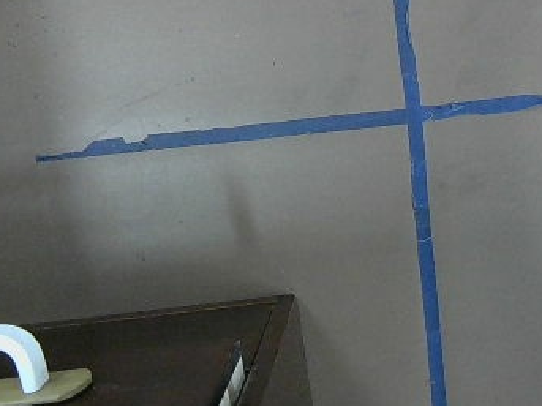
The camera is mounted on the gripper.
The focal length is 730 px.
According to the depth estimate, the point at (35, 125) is fifty centimetres from the camera.
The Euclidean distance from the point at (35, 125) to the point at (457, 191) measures twenty-eight centimetres.
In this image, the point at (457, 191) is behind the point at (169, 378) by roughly nine centimetres.
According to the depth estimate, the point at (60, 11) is forty-eight centimetres from the camera.
